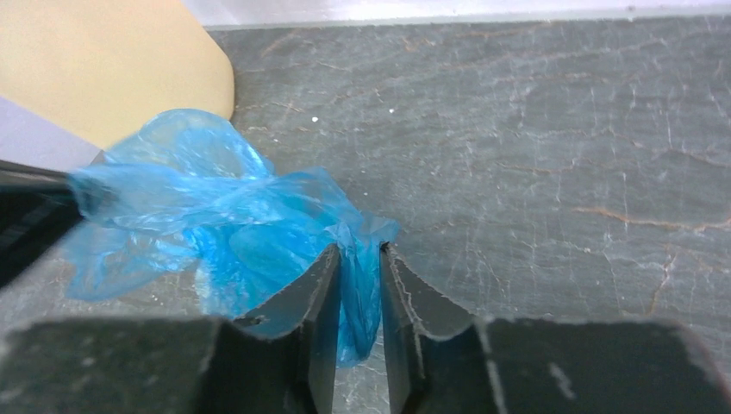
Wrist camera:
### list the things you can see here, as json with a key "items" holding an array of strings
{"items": ["crumpled blue plastic", "black gripper jaws", "dark object at the left edge", "beige object with a rounded corner", "grey stone-look surface", "white strip along the top"]}

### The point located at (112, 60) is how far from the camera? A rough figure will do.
About 39 cm from the camera.

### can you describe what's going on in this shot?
a pair of black gripper jaws is pinching a crumpled piece of thin, see-through blue plastic, which also stretches over to a dark object at the left edge. underneath is a grey stone-look surface with pale and brownish veins. there's a smooth beige object in the top left corner and a white strip along the top.

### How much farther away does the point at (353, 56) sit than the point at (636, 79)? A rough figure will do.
Looks like 18 cm.

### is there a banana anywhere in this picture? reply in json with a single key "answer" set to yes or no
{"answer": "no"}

